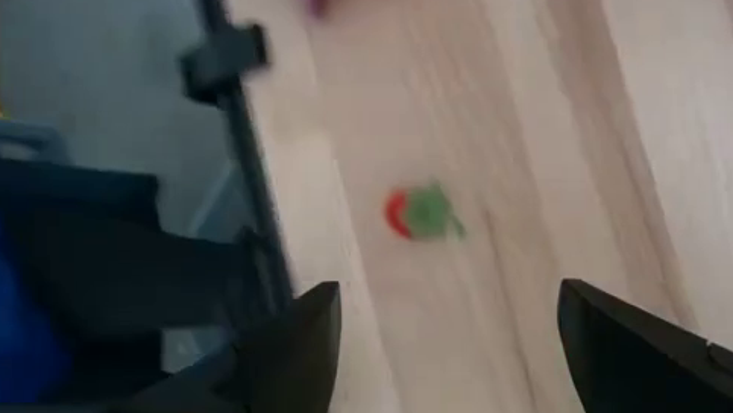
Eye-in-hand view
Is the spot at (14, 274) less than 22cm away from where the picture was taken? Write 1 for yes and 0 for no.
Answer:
0
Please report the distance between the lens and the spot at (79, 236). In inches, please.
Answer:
Roughly 22.4in.
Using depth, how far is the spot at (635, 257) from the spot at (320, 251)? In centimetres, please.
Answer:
Approximately 15.1cm.
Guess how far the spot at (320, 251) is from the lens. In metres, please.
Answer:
I'd estimate 0.262m.
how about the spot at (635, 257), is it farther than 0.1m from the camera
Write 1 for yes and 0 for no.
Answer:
1
